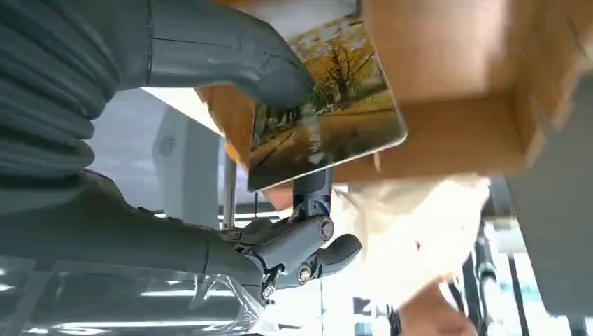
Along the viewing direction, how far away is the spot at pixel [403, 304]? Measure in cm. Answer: approximately 76.4 cm
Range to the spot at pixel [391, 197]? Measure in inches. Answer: approximately 27.4 in
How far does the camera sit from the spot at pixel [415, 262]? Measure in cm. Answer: approximately 72.0 cm
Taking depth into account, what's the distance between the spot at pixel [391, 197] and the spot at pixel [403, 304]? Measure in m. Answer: approximately 0.291 m
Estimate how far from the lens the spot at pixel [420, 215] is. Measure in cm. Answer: approximately 68.8 cm
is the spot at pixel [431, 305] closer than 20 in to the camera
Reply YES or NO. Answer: NO
